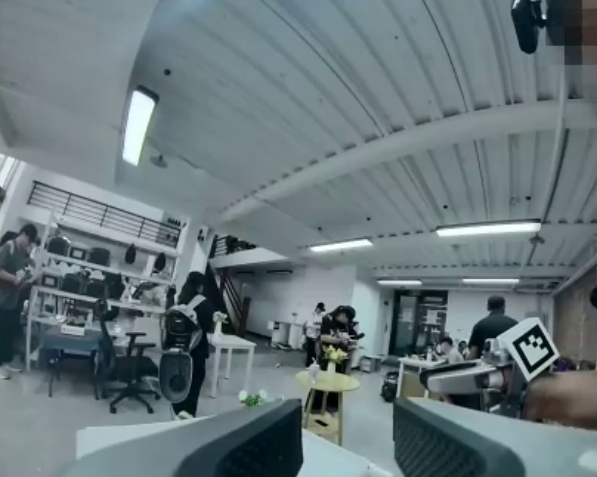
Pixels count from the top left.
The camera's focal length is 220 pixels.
### I want to know how far pixel [407, 358] is from the camera.
approx. 3.01 m

### camera to pixel [306, 206] distance pls
approx. 3.41 m

### Estimate how far from the lens pixel [492, 182] is.
approx. 1.85 m

### How far does pixel [540, 201] lie from the point of view of this shot?
approx. 1.73 m

### Taking pixel [512, 372] as the closer one, how much farther is pixel [526, 302]?
approx. 3.11 m

### How distant is pixel [526, 302] from pixel [512, 372]?
approx. 5.81 m

### the camera and pixel [466, 124] more than 0.9 m apart?
yes

